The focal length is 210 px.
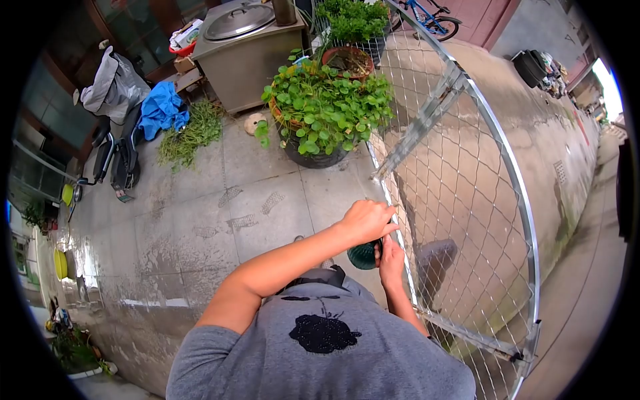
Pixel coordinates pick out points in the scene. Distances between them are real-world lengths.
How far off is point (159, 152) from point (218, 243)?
1.22m

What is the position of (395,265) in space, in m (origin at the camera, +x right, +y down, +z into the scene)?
(0.166, 0.169, 0.412)

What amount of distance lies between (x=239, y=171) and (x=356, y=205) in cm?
134.1

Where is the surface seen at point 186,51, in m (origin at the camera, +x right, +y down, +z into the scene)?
(-1.305, -1.341, 1.327)

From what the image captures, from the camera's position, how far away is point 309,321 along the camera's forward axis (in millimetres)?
246

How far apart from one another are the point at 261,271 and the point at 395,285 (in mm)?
287

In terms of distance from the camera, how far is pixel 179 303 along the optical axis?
1.21 m

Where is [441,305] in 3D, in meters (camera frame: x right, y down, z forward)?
(0.644, 0.622, 0.823)

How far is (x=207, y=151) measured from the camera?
1.59 m

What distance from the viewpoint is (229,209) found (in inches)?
58.23

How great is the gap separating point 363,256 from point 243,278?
339mm

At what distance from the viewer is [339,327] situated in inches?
9.42

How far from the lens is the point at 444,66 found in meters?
0.51

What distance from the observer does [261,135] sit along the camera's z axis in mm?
891

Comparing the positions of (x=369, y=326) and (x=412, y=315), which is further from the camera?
(x=412, y=315)

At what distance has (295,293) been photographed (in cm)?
37.3

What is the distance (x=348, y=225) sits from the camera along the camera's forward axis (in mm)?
373

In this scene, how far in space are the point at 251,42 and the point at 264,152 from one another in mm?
871

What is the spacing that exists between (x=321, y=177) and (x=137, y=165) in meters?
1.88
